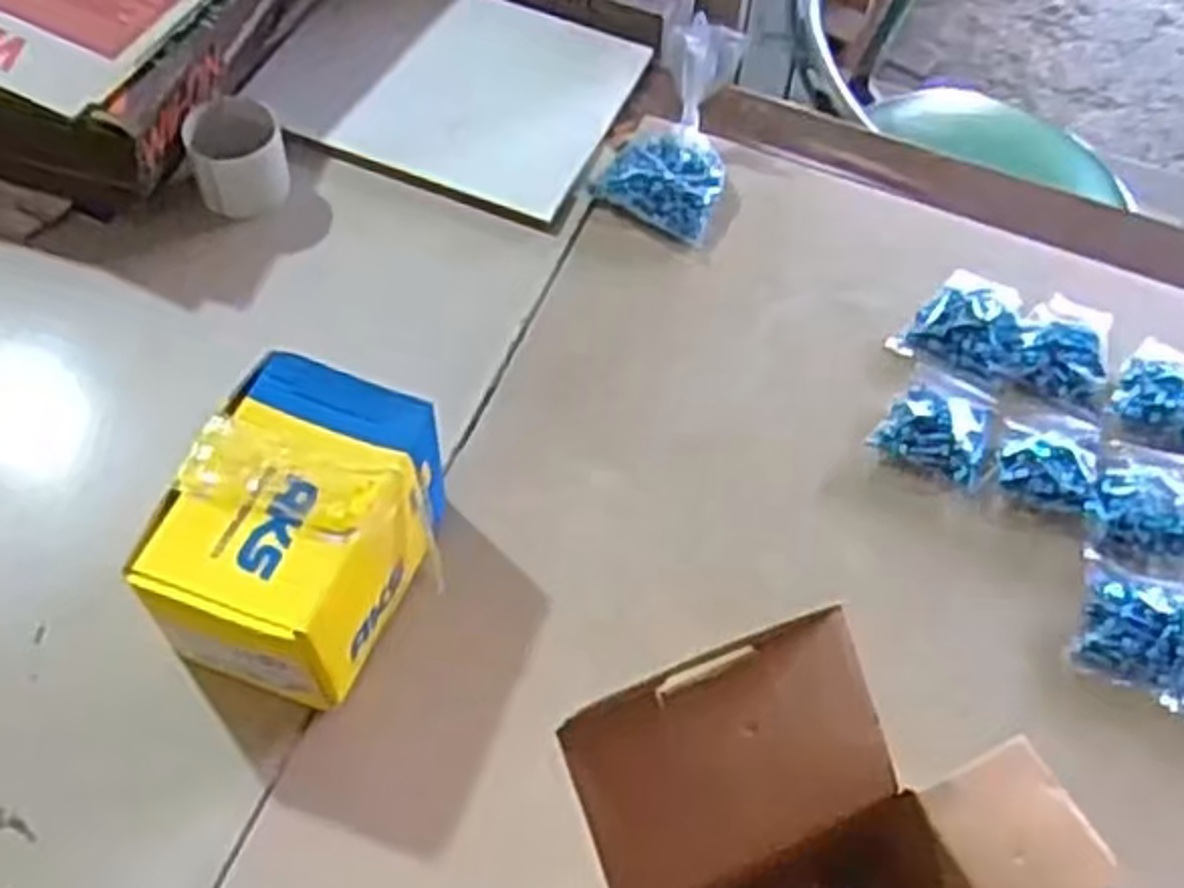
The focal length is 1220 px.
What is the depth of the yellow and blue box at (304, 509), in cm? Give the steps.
Edges: (373, 381), (213, 671)
Actual size ≈ 17.4 cm
Size in pixels = √((373 − 213)² + (671 − 381)²) = 331 px
Distance = focal length × actual size / size in pixels = 1220 × 17.4 / 331 = 64.1 cm
